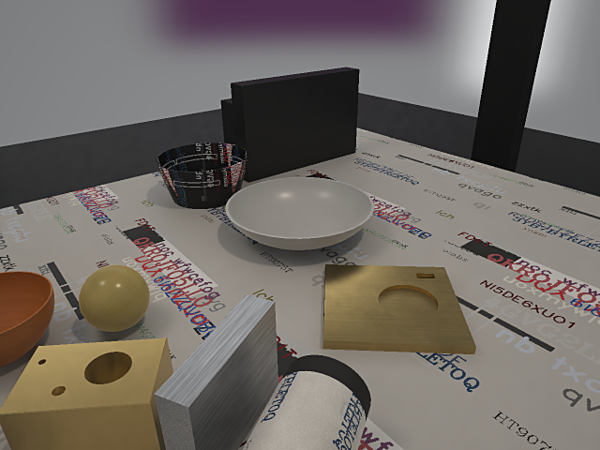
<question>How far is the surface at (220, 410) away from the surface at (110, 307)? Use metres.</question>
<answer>0.155 m</answer>
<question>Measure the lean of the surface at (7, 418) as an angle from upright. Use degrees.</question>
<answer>2 degrees</answer>
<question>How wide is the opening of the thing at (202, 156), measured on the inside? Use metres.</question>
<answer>0.123 m</answer>
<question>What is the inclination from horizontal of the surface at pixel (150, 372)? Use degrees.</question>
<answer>0 degrees</answer>
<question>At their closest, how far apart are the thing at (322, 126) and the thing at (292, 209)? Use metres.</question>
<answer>0.094 m</answer>
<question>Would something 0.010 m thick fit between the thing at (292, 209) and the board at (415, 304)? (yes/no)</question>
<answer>yes</answer>
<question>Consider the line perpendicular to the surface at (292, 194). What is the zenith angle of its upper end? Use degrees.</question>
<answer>43 degrees</answer>
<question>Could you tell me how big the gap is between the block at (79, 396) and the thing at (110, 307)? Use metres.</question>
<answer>0.064 m</answer>
